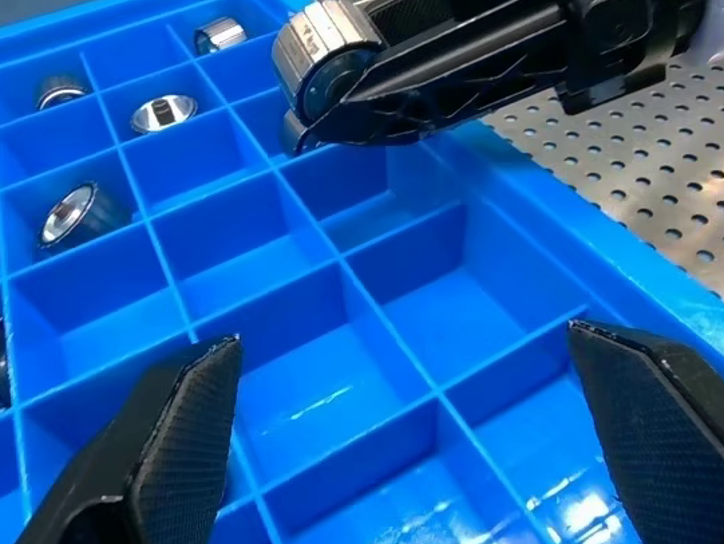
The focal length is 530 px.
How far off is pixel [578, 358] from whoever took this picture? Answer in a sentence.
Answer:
It's 0.105 m away.
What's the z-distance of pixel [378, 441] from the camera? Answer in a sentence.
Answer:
The depth is 0.140 m.
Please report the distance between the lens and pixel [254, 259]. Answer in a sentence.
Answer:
Pixel [254, 259] sits about 0.219 m away.
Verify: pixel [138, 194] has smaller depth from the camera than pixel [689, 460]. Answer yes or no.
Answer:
no
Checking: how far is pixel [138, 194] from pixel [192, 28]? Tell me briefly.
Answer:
Estimated: 0.150 m.
